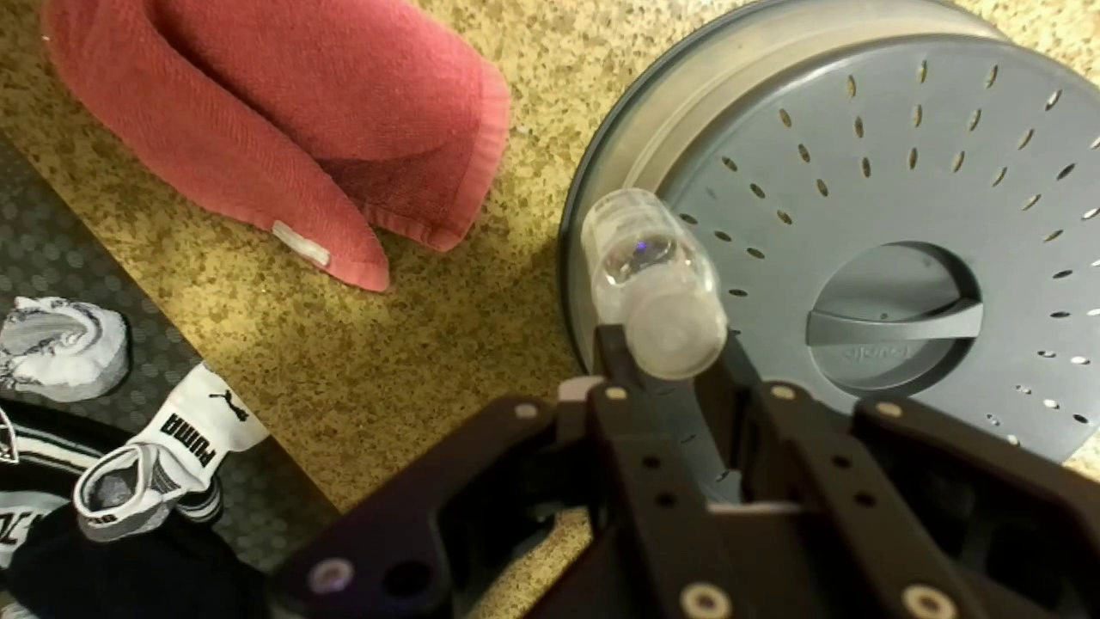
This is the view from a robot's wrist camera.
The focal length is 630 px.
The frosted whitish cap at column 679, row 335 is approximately 2.4 centimetres in width.
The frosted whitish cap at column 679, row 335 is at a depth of 15.2 centimetres.
